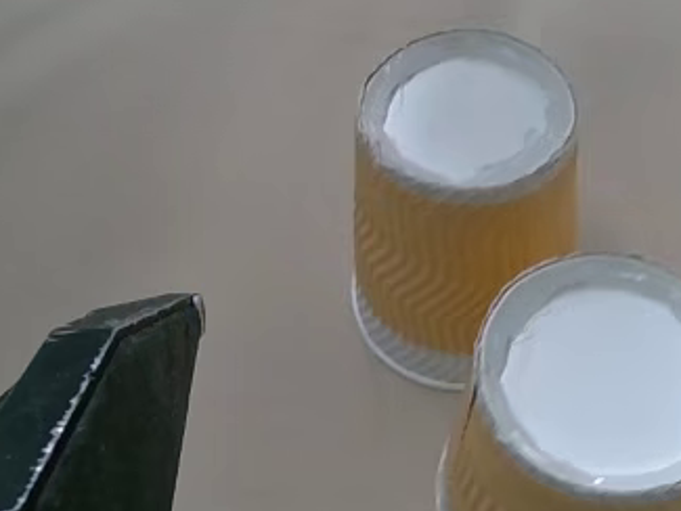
| deeper of the surface at (187, 354) and the surface at (598, 509) | surface at (598, 509) |
| direct distance the surface at (604, 296)–the surface at (552, 394) (inches) | 1.0 |
| the surface at (575, 277) depth estimate (inches) | 6.9 |
| the surface at (604, 296) observed depth (inches) | 6.8 |
| the surface at (369, 103) vs the surface at (552, 394) nearer | surface at (552, 394) |
| distance camera to the surface at (116, 468) (inches) | 2.9 |
| measured distance the surface at (598, 509) to the surface at (575, 277) (inches) | 1.9 |
